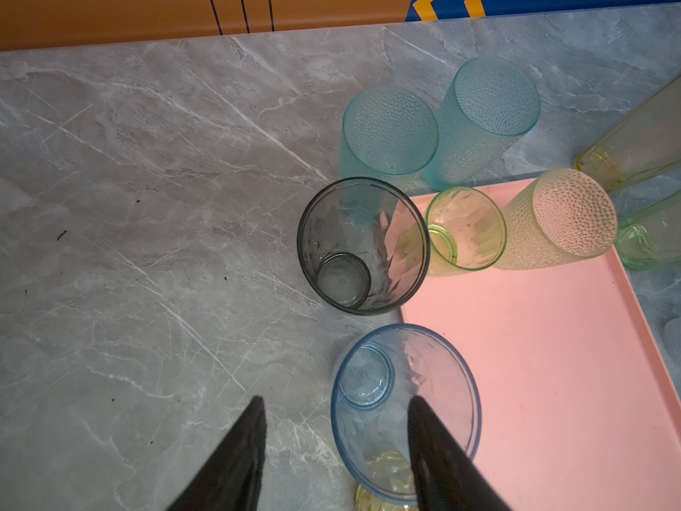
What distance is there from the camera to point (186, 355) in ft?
0.910

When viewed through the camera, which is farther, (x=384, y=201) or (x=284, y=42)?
(x=284, y=42)

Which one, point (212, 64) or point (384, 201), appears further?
point (212, 64)

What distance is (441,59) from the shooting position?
1.313 ft

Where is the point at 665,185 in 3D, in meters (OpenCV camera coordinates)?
(0.441, -0.089, 0.387)

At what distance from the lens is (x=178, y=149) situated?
328 mm

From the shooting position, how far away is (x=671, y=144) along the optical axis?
0.277 m

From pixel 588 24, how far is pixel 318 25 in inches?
16.79

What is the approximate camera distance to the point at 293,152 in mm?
342

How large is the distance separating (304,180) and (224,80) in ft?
0.533

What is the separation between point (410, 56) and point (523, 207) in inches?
11.00

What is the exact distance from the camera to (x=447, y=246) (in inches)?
12.63

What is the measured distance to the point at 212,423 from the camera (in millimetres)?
266

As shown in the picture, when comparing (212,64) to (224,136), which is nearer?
(224,136)

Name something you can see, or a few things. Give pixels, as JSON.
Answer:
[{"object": "pale blue glass", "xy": [404, 398]}]

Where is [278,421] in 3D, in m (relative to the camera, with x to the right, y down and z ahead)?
(-0.058, 0.146, 0.272)

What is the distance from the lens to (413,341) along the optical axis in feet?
0.549

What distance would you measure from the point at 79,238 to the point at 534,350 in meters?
0.490
